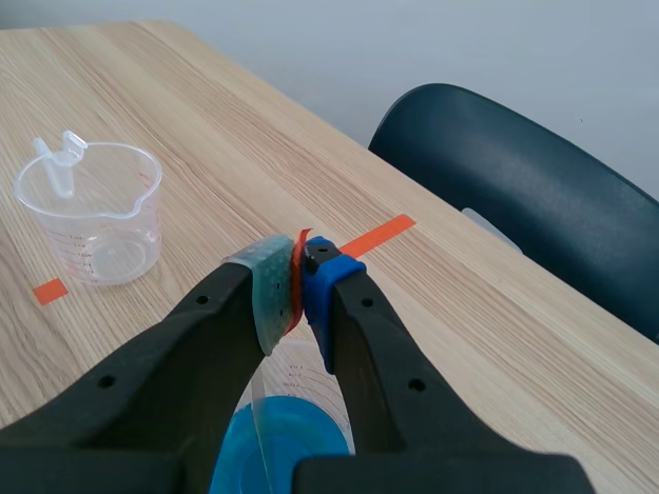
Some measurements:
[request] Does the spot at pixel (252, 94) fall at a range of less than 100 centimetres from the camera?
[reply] Yes
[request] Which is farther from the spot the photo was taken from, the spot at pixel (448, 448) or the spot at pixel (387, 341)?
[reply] The spot at pixel (387, 341)
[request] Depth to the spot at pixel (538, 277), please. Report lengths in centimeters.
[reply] Approx. 42.6 centimetres
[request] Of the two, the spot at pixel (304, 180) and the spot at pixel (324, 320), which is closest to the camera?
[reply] The spot at pixel (324, 320)
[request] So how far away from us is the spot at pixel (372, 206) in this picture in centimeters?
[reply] Approx. 46.5 centimetres
